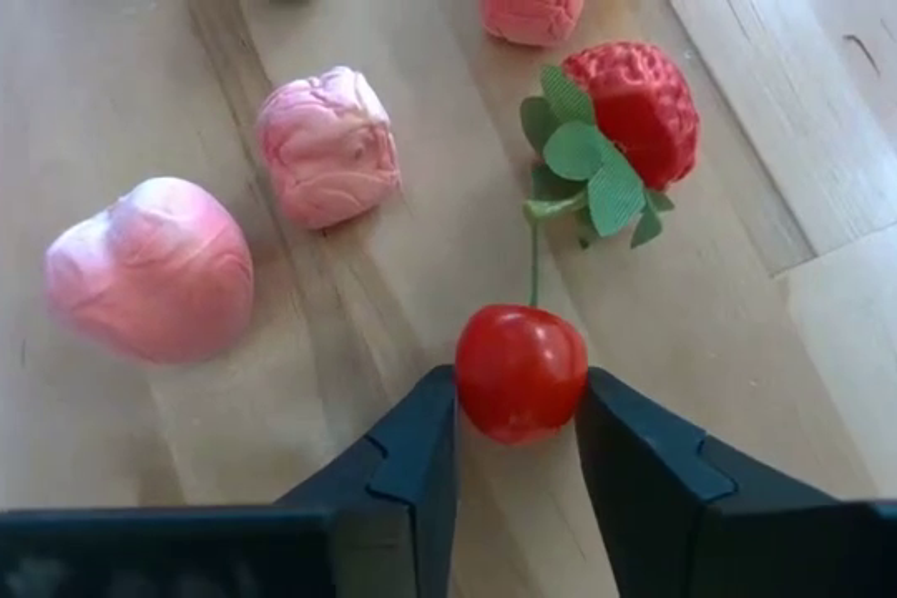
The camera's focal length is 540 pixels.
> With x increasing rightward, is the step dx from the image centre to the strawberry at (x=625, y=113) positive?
Yes.
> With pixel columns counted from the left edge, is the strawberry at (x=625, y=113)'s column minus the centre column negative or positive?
Positive.
